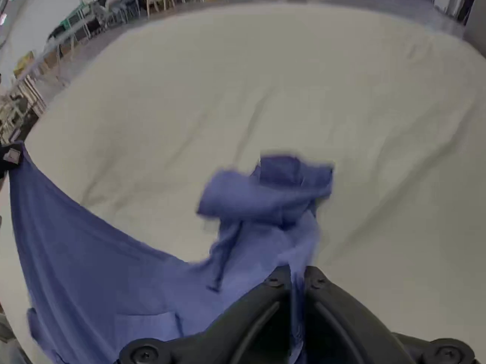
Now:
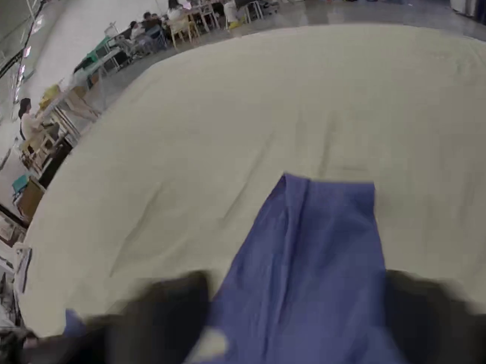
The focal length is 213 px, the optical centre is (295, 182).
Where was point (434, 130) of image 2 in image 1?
[361, 95]
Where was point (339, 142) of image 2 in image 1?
[271, 100]
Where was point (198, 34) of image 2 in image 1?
[173, 4]
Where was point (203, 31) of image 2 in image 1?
[179, 2]
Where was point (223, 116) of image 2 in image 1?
[181, 78]
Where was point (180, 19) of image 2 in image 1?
out of view
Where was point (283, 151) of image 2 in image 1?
[224, 105]
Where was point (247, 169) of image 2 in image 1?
[192, 119]
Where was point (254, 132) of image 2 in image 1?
[204, 91]
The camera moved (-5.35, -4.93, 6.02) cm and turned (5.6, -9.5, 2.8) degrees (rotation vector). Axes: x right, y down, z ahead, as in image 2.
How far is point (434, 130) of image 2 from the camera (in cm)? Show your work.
In image 1: (361, 95)
Lens distortion: too large to triangulate
Estimated depth ≈ 29.6 cm
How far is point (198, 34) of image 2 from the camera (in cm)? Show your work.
In image 1: (173, 4)
Lens distortion: too large to triangulate
Estimated depth ≈ 403.7 cm
